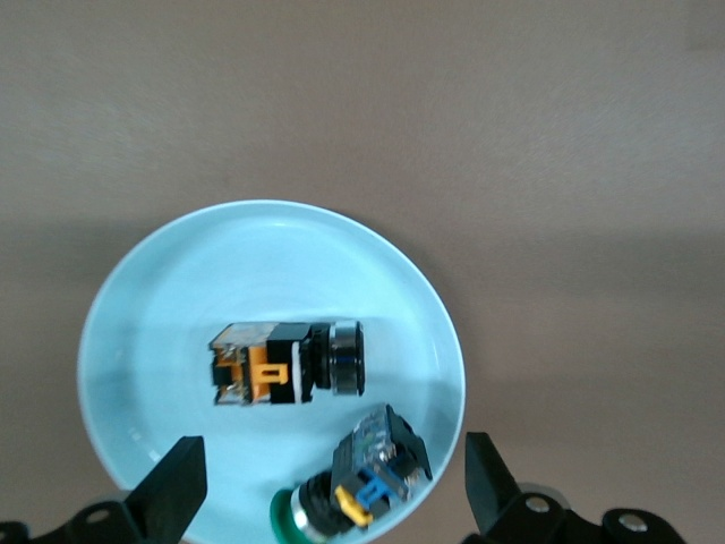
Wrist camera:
Checking: how far is point 634,231 from my camera right now? Reply in plain English. Around 212 mm.
Depth of point 273,370 from the viewer? Reply in plain English. I'd say 188 mm.
Would you say point 322,206 sits under 300 mm away from the camera? yes
What's the length of the vector from point 621,312 to point 83,65? Reply in plain English. Looks like 285 mm.
